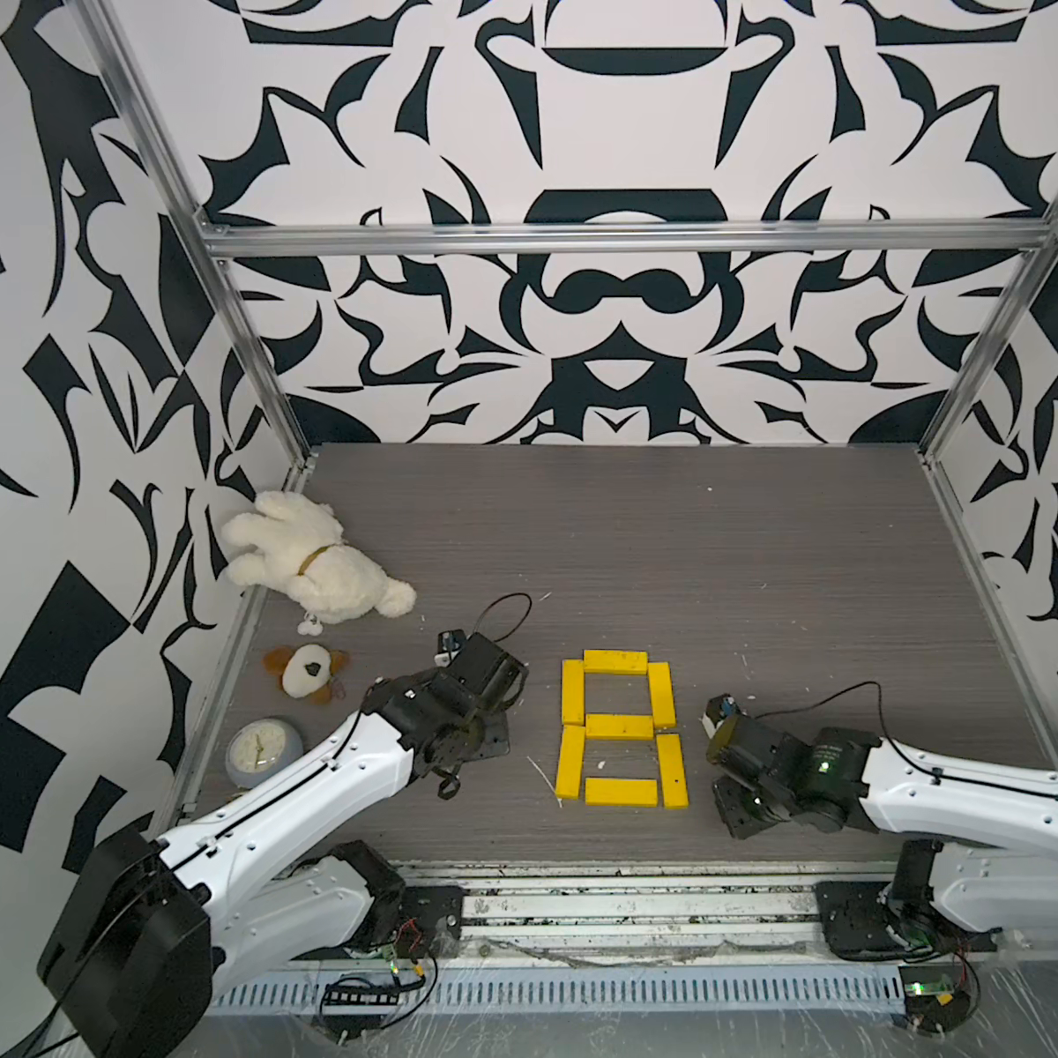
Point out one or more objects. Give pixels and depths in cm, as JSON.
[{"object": "small brown white plush toy", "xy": [307, 672], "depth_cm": 91.9}, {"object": "white plush teddy bear", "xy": [291, 541], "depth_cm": 96.9}]
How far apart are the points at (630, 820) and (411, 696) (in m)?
0.386
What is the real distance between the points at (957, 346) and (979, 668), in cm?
52.6
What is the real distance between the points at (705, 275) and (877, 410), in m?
0.440
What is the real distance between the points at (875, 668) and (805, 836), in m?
0.269
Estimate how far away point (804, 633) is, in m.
0.998
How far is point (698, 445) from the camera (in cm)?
127.6
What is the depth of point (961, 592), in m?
1.073
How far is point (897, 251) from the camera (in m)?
0.985
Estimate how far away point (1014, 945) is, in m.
0.743
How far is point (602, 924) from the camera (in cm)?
76.5
